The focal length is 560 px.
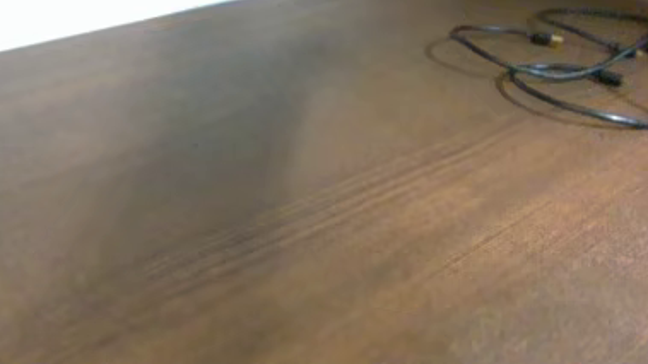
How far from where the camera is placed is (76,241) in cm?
33.2

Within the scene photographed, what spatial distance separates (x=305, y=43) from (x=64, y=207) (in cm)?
36.0

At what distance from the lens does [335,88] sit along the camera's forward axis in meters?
0.550

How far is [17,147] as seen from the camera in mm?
411

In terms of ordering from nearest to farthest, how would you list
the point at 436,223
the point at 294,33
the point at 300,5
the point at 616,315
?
the point at 616,315 < the point at 436,223 < the point at 294,33 < the point at 300,5

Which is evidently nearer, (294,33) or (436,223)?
(436,223)

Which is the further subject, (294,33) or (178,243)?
(294,33)

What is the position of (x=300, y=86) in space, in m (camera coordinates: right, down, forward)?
(-0.025, -0.091, 0.546)

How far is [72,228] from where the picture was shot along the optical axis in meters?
0.343

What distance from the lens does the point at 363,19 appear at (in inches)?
28.20

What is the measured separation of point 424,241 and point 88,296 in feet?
0.702

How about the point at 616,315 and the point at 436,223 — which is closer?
the point at 616,315

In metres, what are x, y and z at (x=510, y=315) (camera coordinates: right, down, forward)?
(0.106, 0.077, 0.328)

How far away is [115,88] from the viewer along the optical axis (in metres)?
0.507

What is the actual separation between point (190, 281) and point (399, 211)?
15.7 cm

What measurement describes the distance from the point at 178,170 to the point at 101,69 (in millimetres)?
198

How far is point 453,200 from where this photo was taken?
415 millimetres

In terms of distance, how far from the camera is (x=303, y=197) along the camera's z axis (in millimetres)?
399

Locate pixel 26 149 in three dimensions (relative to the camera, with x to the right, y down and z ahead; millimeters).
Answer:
(-231, -26, 410)

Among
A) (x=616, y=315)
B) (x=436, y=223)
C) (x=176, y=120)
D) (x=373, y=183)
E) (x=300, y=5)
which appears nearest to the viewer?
(x=616, y=315)

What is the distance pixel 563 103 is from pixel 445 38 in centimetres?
17.7

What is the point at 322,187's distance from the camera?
41.2 cm

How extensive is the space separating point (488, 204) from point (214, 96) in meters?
0.257
